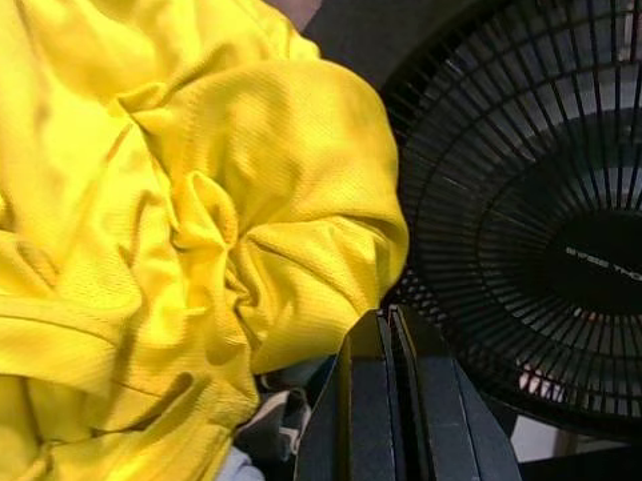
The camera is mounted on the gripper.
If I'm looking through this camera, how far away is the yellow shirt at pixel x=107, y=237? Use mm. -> about 153 millimetres
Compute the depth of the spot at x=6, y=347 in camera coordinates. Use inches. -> about 5.0 inches
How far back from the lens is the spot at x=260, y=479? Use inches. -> about 5.6 inches
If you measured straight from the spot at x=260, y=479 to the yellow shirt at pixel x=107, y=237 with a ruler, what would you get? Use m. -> about 0.079 metres
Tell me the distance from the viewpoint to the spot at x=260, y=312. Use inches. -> about 6.3 inches
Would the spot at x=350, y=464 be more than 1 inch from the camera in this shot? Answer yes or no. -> yes
